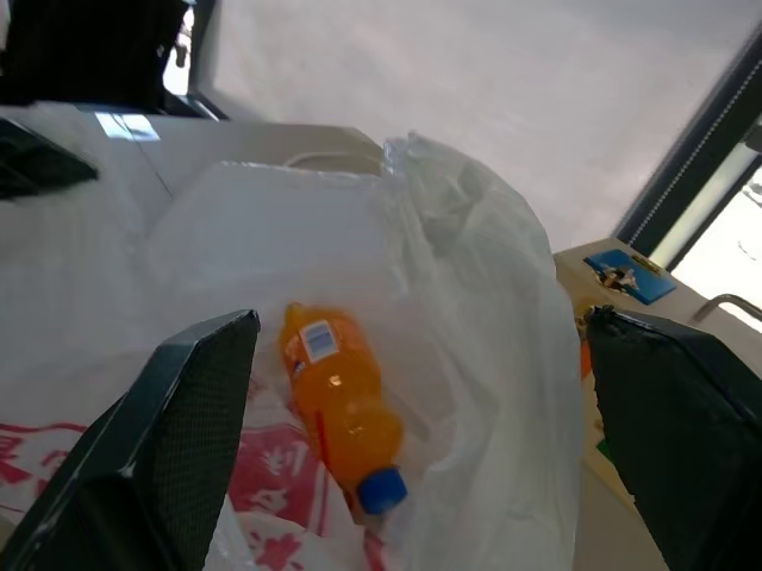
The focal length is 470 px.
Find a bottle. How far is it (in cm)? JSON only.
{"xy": [338, 405], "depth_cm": 25.9}
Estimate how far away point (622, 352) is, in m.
0.088
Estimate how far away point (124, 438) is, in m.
0.059
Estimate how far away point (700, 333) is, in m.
0.076
